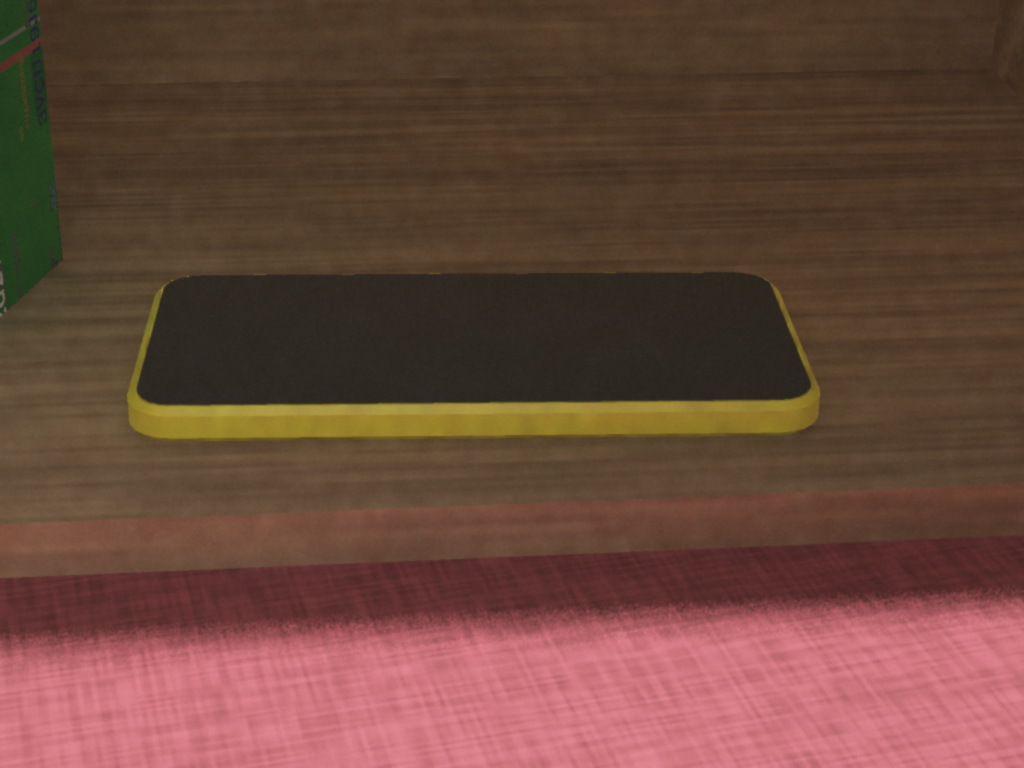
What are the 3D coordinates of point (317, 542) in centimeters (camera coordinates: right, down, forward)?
(-3.8, 3.1, 38.1)

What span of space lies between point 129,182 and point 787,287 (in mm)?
182

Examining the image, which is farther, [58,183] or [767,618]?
[58,183]

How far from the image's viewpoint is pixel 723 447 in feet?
1.323

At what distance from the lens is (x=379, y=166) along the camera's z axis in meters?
0.547

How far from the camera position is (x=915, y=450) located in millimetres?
403

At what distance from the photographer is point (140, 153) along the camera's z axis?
553mm

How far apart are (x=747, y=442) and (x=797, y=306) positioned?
0.233ft

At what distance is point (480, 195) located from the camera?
528mm

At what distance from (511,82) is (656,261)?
0.478ft

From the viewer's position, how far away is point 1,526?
0.372m

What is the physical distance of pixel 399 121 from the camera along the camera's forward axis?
22.86 inches

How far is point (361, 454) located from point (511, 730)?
0.082 m

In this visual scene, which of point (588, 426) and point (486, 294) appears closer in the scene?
point (588, 426)

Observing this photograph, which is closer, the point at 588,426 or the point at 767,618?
the point at 767,618

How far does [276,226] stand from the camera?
50.6cm

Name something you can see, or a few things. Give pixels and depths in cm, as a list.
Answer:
- phone [470, 357]: 42.0 cm

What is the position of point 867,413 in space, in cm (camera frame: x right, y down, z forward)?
(7.6, 0.6, 41.8)
